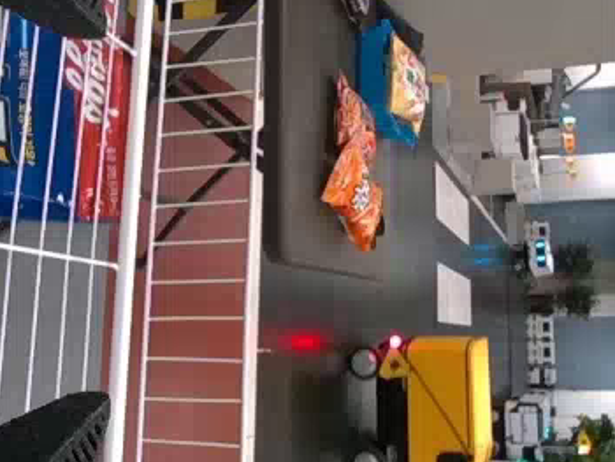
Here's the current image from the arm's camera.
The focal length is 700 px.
Which of the two, the spot at [285, 85] or the spot at [434, 6], is further from the camera?
(a) the spot at [434, 6] (b) the spot at [285, 85]
Answer:
(a)
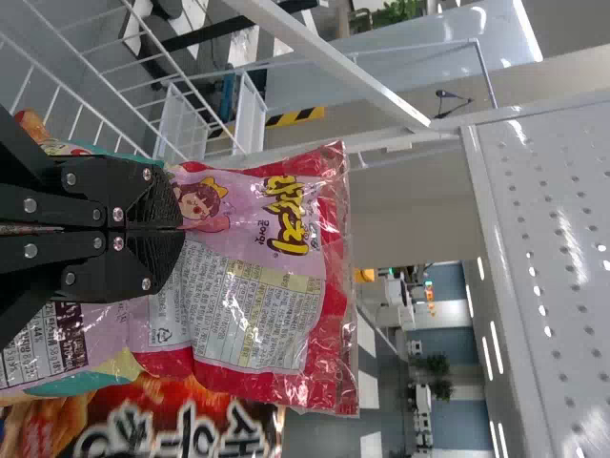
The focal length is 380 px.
Which of the two, the spot at [427, 176] or the spot at [257, 412], is further from the camera?
(a) the spot at [257, 412] (b) the spot at [427, 176]
Answer:
(b)
